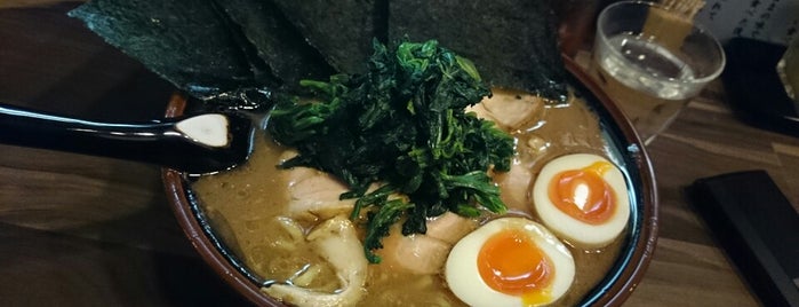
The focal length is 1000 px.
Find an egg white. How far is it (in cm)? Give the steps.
Pixel: (575, 225)
Opposite edges: (541, 172), (620, 233)
Apparent size = √((620 − 541)² + (233 − 172)²) = 100 px
Actual size ≈ 4.5 cm
Depth = focal length × actual size ÷ apparent size = 1000 × 4.5 ÷ 100 = 45.0 cm
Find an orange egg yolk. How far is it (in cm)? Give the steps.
Pixel: (516, 266)
Opposite edges: (486, 242), (549, 296)
Apparent size = √((549 − 486)² + (296 − 242)²) = 83 px
Actual size ≈ 3.6 cm
Depth = focal length × actual size ÷ apparent size = 1000 × 3.6 ÷ 83 = 43.4 cm
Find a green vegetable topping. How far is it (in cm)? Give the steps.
Pixel: (400, 139)
Opposite edges: (274, 109), (510, 162)
Apparent size = √((510 − 274)² + (162 − 109)²) = 242 px
Actual size ≈ 10.4 cm
Depth = focal length × actual size ÷ apparent size = 1000 × 10.4 ÷ 242 = 43.0 cm
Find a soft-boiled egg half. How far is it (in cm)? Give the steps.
Pixel: (582, 199)
Opposite edges: (542, 168), (622, 230)
Apparent size = √((622 − 542)² + (230 − 168)²) = 101 px
Actual size ≈ 4.6 cm
Depth = focal length × actual size ÷ apparent size = 1000 × 4.6 ÷ 101 = 45.5 cm
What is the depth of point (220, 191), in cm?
43.4
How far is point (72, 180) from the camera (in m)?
0.458
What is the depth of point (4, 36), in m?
0.509
